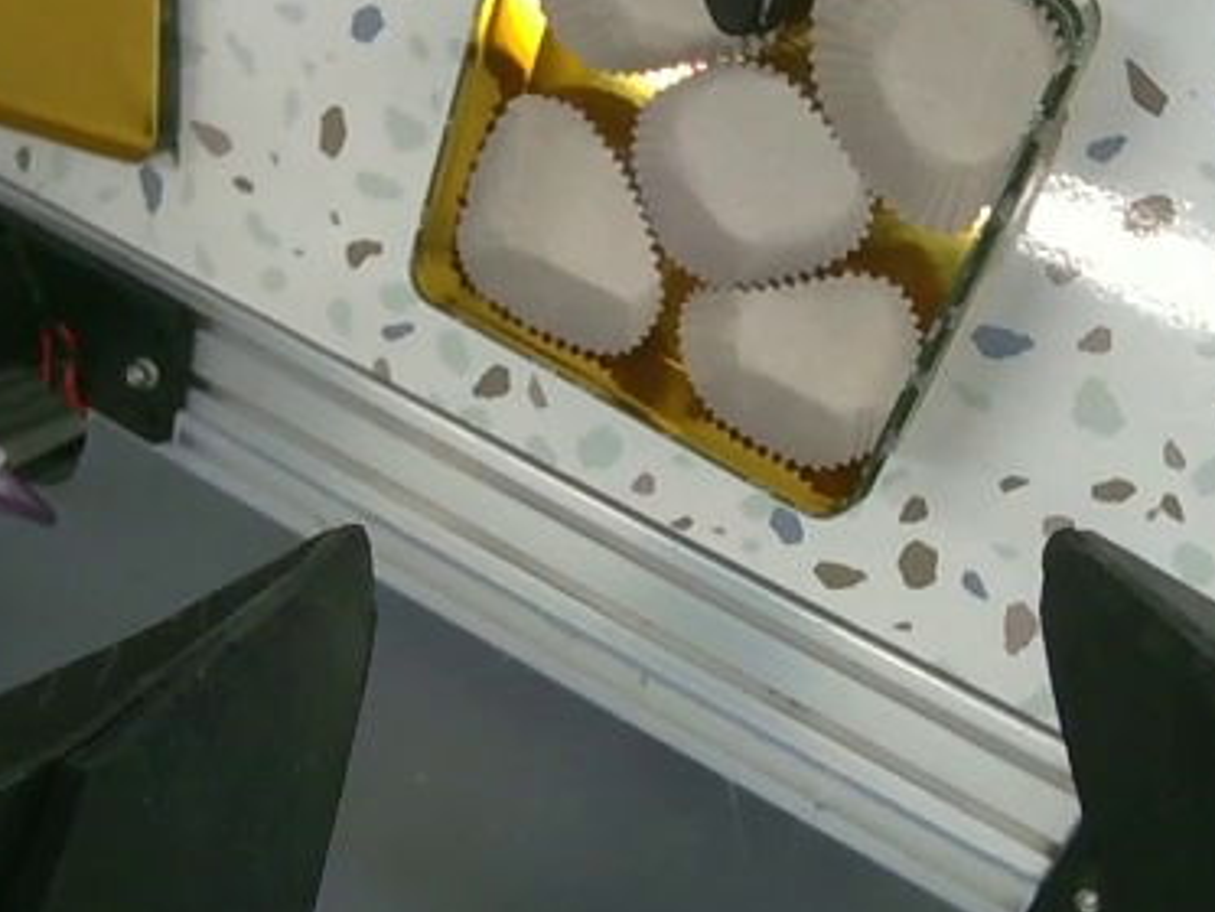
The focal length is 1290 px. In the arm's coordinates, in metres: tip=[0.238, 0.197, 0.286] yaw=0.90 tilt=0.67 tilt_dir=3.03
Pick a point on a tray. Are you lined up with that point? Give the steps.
Tray: pixel (513, 57)
Where the gripper would land if lowered vertically: (1065, 194)
Gap right in the image ≈ -0.175 m
Gap up in the image ≈ 0.037 m
Image right, in the arm's axes = (cos(yaw), sin(yaw)) = (cos(0.90), sin(0.90)) = (0.622, 0.783)
Image up, in the arm's axes = (-sin(yaw), cos(yaw)) = (-0.783, 0.622)
Move = gap right * image right + gap up * image up = -0.175 * (0.622, 0.783) + 0.037 * (-0.783, 0.622) = (-0.138, -0.114) m
Goal = tip + move = (0.238, 0.197) + (-0.138, -0.114) = (0.100, 0.083) m
Length of the move = sqrt((-0.138)^2 + (-0.114)^2) = 0.179 m
Lined up (within 0.02 m)? 0.179 >= 0.02, so no
